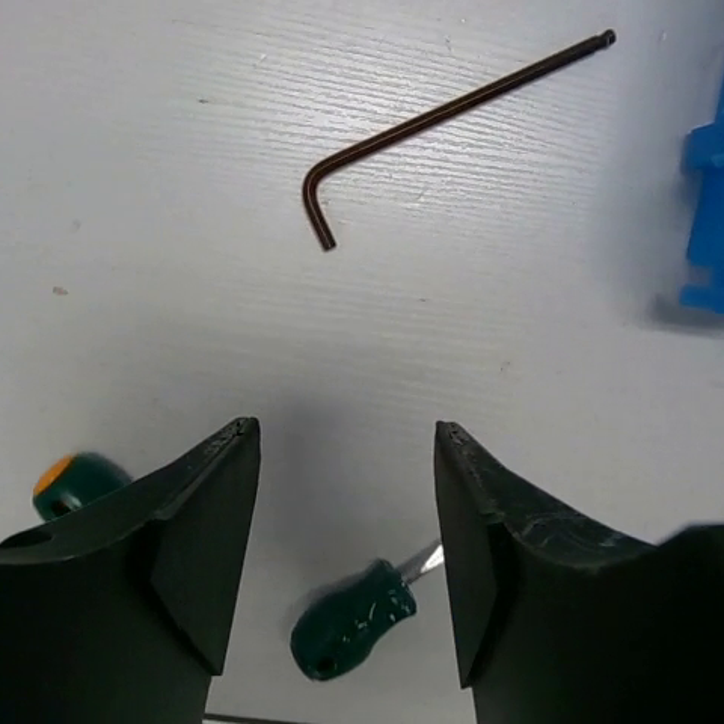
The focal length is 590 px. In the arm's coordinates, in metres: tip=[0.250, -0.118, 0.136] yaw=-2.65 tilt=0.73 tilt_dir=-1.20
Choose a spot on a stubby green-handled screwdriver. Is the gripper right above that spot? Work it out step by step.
Stubby green-handled screwdriver: at (335, 634)
Where the gripper would land: (328, 362)
Gap right in the image ≈ 0.002 m
Gap up in the image ≈ -0.120 m
Image right, in the arm's axes = (cos(yaw), sin(yaw)) = (cos(-2.65), sin(-2.65)) = (-0.882, -0.472)
Image up, in the arm's axes = (-sin(yaw), cos(yaw)) = (0.472, -0.882)
Move = gap right * image right + gap up * image up = 0.002 * (-0.882, -0.472) + (-0.120) * (0.472, -0.882) = (-0.058, 0.105) m
New position = tip + move = (0.250, -0.118) + (-0.058, 0.105) = (0.192, -0.013) m
Distance to move = sqrt((-0.058)^2 + 0.105^2) = 0.120 m
Lined up (within 0.02 m)? 0.120 >= 0.02, so no
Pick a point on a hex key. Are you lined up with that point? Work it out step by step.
Hex key: at (596, 44)
Where the gripper would land: (328, 362)
Gap right in the image ≈ 0.112 m
Gap up in the image ≈ 0.133 m
Image right, in the arm's axes = (cos(yaw), sin(yaw)) = (cos(-2.65), sin(-2.65)) = (-0.882, -0.472)
Image up, in the arm's axes = (-sin(yaw), cos(yaw)) = (0.472, -0.882)
Move = gap right * image right + gap up * image up = 0.112 * (-0.882, -0.472) + 0.133 * (0.472, -0.882) = (-0.036, -0.170) m
New position = tip + move = (0.250, -0.118) + (-0.036, -0.170) = (0.214, -0.288) m
Distance to move = sqrt((-0.036)^2 + (-0.170)^2) = 0.174 m
Lined up (within 0.02 m)? 0.174 >= 0.02, so no
